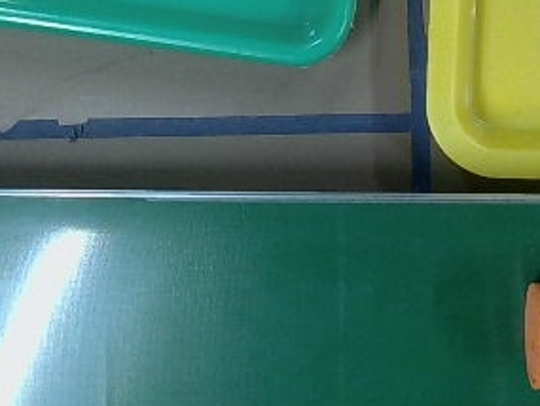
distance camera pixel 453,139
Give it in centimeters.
Maybe 42.3 centimeters.
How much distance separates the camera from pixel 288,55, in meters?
Pixel 288,55 sits about 0.433 meters away.
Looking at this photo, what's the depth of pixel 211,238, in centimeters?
Pixel 211,238 sits about 40.4 centimeters away.
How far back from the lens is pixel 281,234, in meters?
Maybe 0.399 meters.
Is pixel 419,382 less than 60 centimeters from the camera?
Yes
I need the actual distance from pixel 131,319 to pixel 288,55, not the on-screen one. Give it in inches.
Best guess: 5.7 inches.
